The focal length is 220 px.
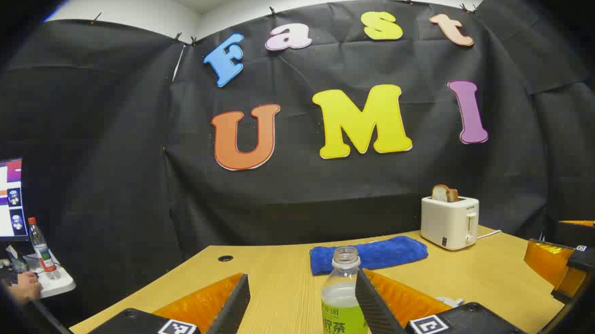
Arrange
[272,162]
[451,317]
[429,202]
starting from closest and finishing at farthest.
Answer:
1. [451,317]
2. [429,202]
3. [272,162]

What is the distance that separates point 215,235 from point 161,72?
0.934m

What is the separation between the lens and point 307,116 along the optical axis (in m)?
0.751

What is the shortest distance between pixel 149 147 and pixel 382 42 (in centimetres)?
109.6

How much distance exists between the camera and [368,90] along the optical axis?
0.712m

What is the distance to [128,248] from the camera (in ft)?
1.821

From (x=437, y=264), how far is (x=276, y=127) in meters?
0.720

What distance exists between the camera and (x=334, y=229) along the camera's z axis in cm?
71.1

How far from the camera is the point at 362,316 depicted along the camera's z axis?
0.158 metres

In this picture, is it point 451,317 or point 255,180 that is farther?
point 255,180

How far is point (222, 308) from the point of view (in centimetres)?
8.5

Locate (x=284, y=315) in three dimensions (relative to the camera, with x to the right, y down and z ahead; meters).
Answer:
(-0.023, 0.296, 0.291)

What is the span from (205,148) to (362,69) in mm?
709

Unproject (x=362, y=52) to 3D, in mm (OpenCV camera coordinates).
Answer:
(261, -534, 729)

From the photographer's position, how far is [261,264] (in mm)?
542

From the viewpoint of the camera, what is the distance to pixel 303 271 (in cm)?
48.2

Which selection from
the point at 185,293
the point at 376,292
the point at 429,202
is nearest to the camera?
the point at 376,292

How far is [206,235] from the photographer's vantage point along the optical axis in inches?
31.21

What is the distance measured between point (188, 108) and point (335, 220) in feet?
2.687

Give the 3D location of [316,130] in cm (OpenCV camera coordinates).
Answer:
(6.5, -14.6, 73.9)

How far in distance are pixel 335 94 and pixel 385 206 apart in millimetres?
487

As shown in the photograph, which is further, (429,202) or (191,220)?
(191,220)
